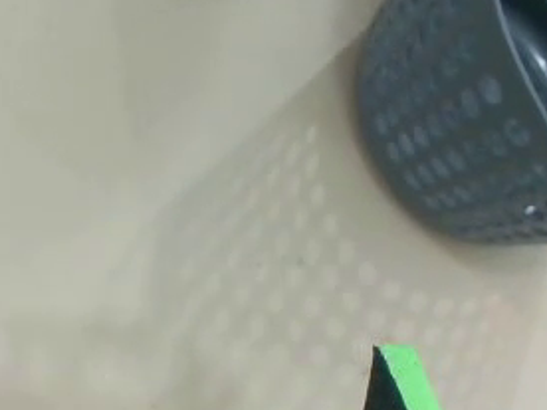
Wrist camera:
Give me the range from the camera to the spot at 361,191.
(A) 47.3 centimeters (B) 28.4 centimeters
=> A
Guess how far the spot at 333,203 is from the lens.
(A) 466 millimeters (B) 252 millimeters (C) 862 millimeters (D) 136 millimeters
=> A
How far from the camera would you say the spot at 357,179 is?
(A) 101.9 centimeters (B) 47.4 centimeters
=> B
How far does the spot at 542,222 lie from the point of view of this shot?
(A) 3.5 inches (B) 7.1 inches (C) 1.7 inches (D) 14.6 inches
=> D
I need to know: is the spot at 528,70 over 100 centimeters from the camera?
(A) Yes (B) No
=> B
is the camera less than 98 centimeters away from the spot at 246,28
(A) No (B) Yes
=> B
